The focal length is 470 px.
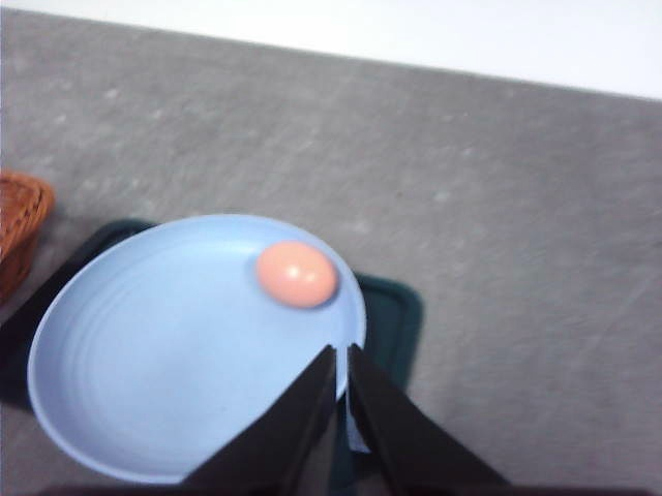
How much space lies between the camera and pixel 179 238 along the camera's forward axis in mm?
356

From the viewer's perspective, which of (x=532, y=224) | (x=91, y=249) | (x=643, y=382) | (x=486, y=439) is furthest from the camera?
(x=532, y=224)

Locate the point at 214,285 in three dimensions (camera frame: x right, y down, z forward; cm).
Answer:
(-9.2, 2.8, 34.2)

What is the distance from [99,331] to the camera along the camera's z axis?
310 millimetres

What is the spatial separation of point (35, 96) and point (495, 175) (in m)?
0.54

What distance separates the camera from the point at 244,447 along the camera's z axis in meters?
0.07

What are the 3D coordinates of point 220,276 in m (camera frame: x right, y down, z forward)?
(-0.089, 0.022, 0.348)

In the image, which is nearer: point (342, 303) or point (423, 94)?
point (342, 303)

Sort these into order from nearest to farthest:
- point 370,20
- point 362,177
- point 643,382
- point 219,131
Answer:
point 643,382 → point 362,177 → point 219,131 → point 370,20

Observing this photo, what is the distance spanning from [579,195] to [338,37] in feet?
1.28

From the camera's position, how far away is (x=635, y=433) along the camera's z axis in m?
0.28

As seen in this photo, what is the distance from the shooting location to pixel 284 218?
16.25 inches

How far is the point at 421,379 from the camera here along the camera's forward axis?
303 millimetres

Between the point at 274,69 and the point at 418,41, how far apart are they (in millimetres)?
194

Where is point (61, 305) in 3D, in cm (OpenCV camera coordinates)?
(-17.8, 3.7, 30.1)

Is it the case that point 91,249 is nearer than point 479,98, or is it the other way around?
point 91,249

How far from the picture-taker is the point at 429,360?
12.33 inches

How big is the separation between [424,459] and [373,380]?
0.098 feet

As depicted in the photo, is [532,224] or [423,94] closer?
[532,224]

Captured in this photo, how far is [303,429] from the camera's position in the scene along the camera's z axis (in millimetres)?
80

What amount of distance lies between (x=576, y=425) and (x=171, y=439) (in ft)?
0.78

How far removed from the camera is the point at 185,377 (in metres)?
0.29

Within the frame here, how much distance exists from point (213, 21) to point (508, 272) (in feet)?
1.85
